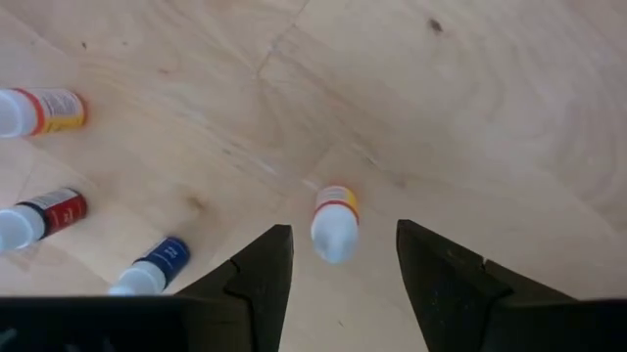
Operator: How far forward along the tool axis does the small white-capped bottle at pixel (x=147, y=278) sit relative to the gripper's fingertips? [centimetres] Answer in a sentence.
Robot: The forward offset of the small white-capped bottle at pixel (x=147, y=278) from the gripper's fingertips along the tool axis is 1.5 cm.
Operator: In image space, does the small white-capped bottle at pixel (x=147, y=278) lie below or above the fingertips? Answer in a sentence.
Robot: In the image, the small white-capped bottle at pixel (x=147, y=278) is below the fingertips.
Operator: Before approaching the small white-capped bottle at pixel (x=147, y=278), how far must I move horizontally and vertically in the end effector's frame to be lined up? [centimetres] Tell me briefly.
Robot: Shift 8.2 cm left and 3.2 cm down.
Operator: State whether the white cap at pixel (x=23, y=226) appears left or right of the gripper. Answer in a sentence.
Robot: To line up with the white cap at pixel (x=23, y=226), the gripper must shift left.
